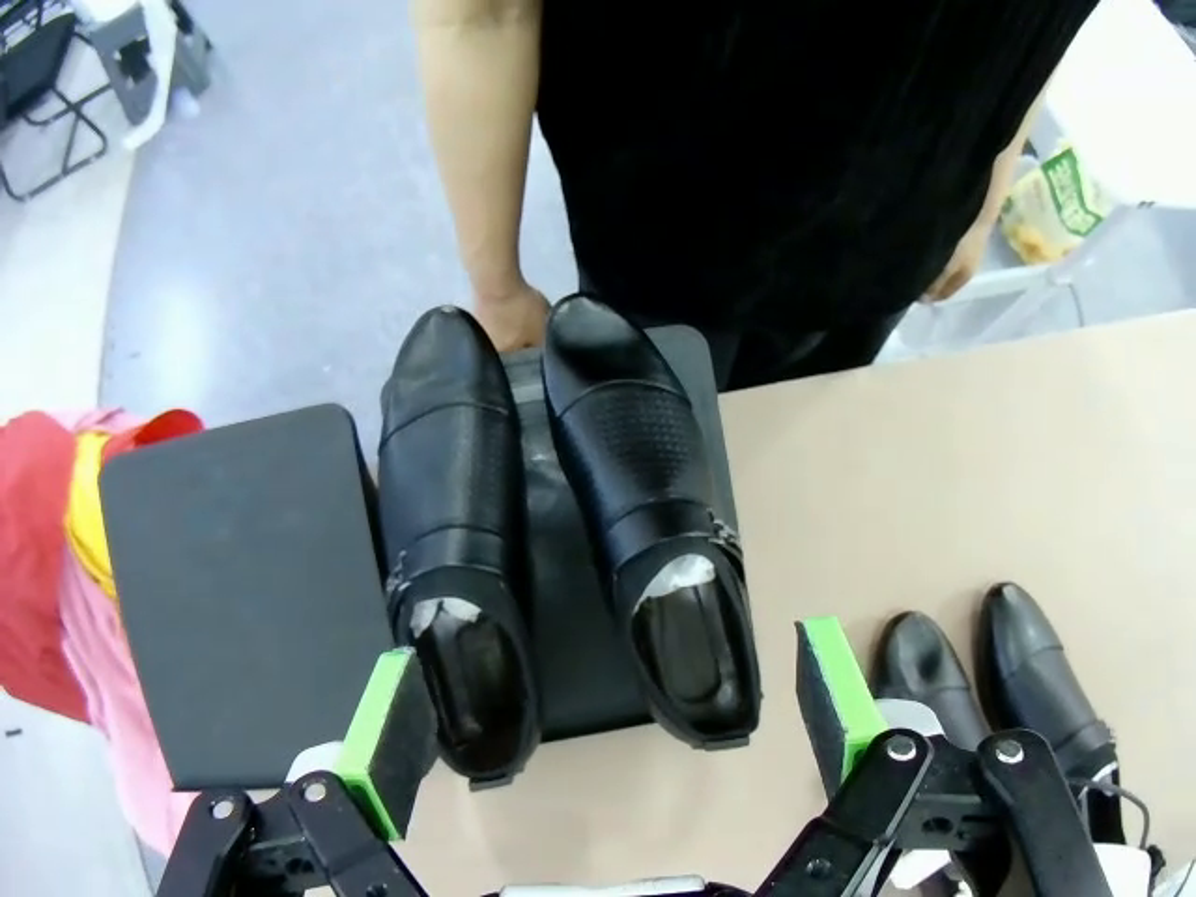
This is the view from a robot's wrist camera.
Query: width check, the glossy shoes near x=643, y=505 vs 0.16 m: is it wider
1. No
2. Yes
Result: 1
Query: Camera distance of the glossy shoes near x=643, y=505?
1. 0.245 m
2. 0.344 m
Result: 2
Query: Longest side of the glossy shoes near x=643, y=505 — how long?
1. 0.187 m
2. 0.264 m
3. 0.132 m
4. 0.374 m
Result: 2
